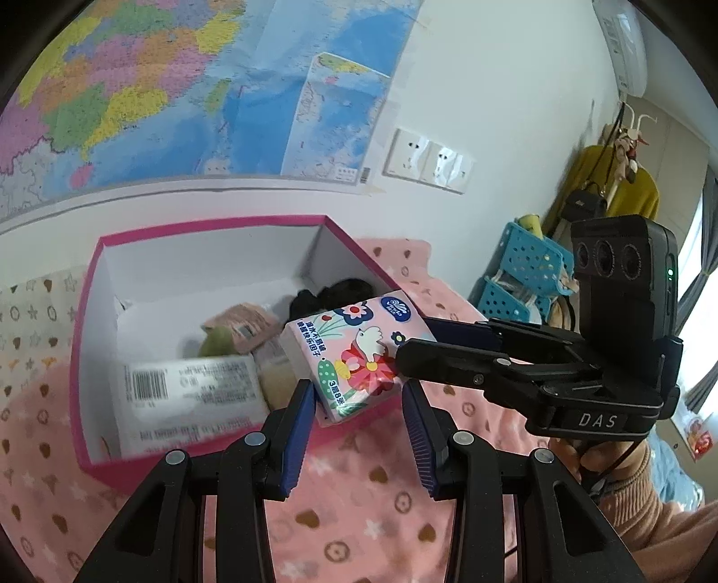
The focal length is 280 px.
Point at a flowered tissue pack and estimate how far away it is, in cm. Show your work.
Location: (345, 349)
Opposite edges: (340, 308), (385, 398)
Size in the image = sqrt((385 - 340)^2 + (398 - 308)^2) = 101 px
Real size: about 4.9 cm
Distance from the camera = focal length * real size / size in the image = 280 * 4.9 / 101 = 13.6 cm
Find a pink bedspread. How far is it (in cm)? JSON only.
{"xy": [360, 519], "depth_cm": 19.0}
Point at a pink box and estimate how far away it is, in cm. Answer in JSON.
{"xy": [155, 282], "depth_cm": 26.6}
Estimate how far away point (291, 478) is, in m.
0.07
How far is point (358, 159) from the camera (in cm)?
38.0
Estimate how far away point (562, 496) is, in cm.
4.7
